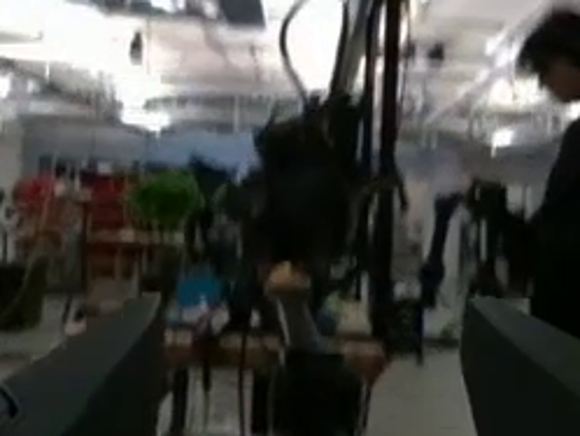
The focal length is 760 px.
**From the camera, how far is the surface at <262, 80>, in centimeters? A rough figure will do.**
Estimated at 528 cm.

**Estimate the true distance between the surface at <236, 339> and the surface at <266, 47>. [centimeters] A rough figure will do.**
It comes to 374 cm.

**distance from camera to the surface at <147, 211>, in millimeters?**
Its depth is about 2423 mm.

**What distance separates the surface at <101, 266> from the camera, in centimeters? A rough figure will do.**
The camera is 523 cm from the surface at <101, 266>.

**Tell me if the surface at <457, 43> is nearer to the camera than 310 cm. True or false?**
False

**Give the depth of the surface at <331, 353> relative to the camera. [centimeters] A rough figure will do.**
The surface at <331, 353> sits about 77 cm away.

